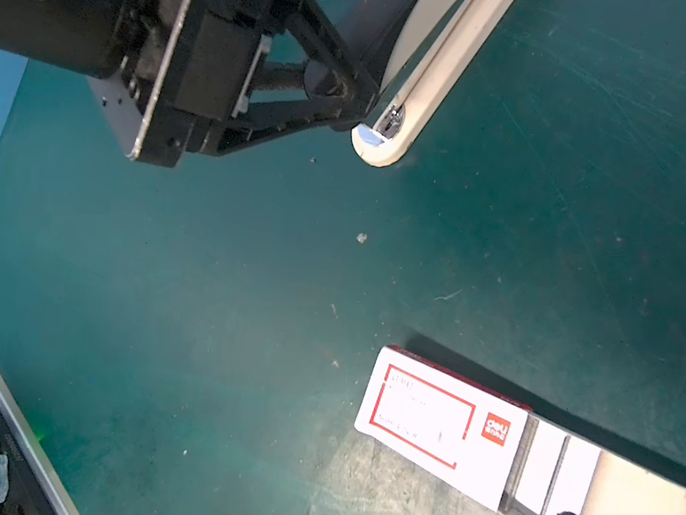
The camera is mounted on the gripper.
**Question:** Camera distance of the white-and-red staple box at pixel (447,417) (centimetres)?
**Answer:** Somewhere near 20.0cm.

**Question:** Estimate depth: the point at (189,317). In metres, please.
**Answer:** 0.333m or so.

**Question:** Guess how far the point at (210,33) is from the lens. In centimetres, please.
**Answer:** It's about 14.7cm away.

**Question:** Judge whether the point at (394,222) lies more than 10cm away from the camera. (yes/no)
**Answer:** yes

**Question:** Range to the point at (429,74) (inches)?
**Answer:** Roughly 9.4in from the viewpoint.

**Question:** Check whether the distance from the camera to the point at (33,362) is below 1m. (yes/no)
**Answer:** yes

